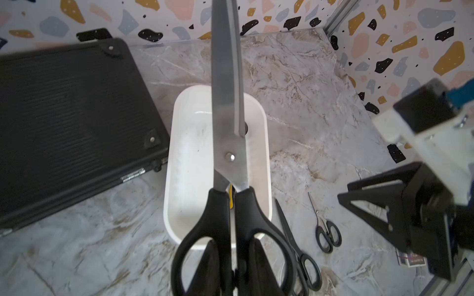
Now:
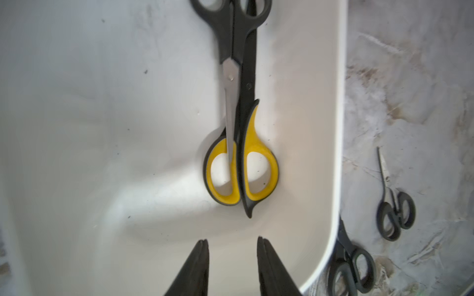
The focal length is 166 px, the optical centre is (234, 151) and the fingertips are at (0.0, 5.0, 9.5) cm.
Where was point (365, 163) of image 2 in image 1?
[302, 201]
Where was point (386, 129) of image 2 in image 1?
[312, 183]
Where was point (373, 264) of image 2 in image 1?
[318, 269]
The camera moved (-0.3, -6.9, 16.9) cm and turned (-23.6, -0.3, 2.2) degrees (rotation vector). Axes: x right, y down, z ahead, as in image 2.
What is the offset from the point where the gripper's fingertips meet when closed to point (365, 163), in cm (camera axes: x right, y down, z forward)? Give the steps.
Same point in image 1: (302, 201)
Lens distortion: small
Corrected for the turn = (302, 201) rotated by (23.6, 0.3, -2.2) degrees = (301, 129)
Parallax in x = 301 - 365 = -64 px
Pixels from centre = 301 - 234 = 67 px
Depth = (focal length * move right - pixels from centre * move ahead) / parallax = (166 * (-0.3) - 67 * 16.9) / (-64) = (-49.8 - 1132.3) / (-64) = -1182.1 / (-64) = 18.5 cm
Right of the camera = (x - centre x) * depth / focal length = (365 - 234) * 18.5 / 166 = 14.6 cm
Down from the camera = (y - centre y) * depth / focal length = (163 - 151) * 18.5 / 166 = 1.3 cm
From the fingertips = (right, down, depth) - fingertips = (14.6, 1.3, 18.5) - (0.0, 5.0, 9.5) = (14.6, -3.7, 9.0) cm
Between the fingers? no
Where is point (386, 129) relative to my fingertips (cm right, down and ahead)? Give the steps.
Same point in image 1: (312, 183)
Lens distortion: small
Corrected for the turn = (312, 183) rotated by (23.6, 0.3, -2.2) degrees = (314, 111)
Parallax in x = 314 - 386 = -72 px
Pixels from centre = 314 - 234 = 80 px
Depth = (focal length * move right - pixels from centre * move ahead) / parallax = (166 * (-0.3) - 80 * 16.9) / (-72) = (-49.8 - 1352) / (-72) = -1401.8 / (-72) = 19.5 cm
Right of the camera ≈ 18.0 cm
Down from the camera ≈ -2.5 cm
From the fingertips = (right, down, depth) - fingertips = (18.0, -2.5, 19.5) - (0.0, 5.0, 9.5) = (18.0, -7.5, 10.0) cm
Between the fingers? no
